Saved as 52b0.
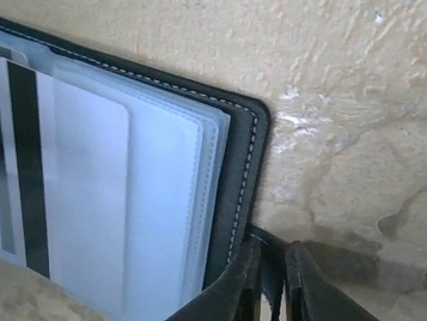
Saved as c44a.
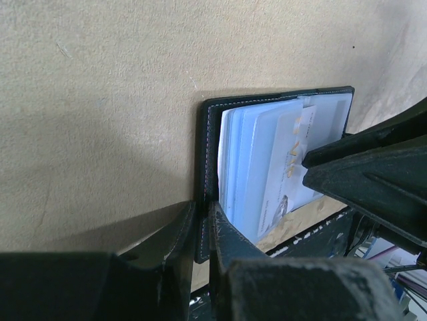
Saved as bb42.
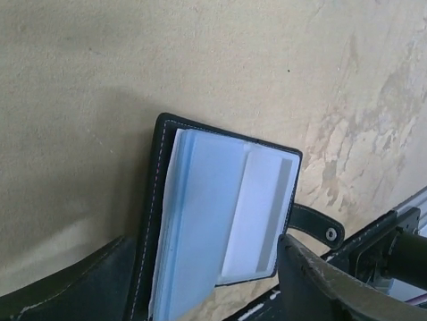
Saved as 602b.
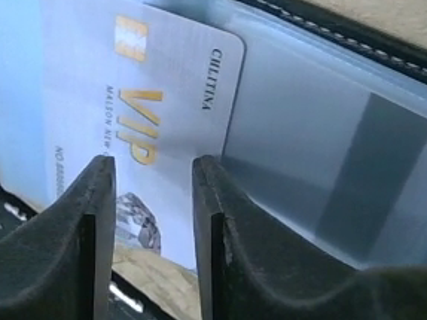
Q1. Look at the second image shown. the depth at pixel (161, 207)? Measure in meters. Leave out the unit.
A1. 0.138

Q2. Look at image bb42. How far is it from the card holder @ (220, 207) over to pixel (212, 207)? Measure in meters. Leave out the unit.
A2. 0.008

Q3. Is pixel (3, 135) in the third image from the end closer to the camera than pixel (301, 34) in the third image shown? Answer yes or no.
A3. yes

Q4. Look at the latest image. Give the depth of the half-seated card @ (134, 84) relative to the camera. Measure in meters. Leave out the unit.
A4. 0.144

